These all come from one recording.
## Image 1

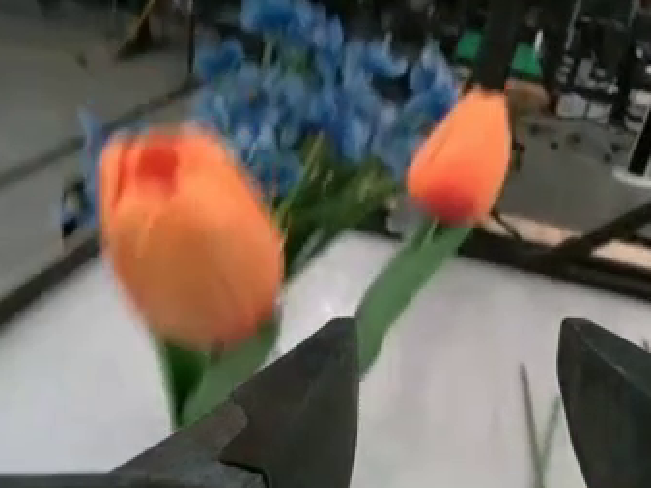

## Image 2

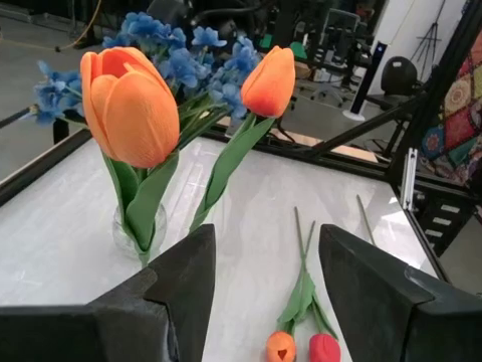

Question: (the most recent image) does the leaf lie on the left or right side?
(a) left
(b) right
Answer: a

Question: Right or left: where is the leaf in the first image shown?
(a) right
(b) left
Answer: a

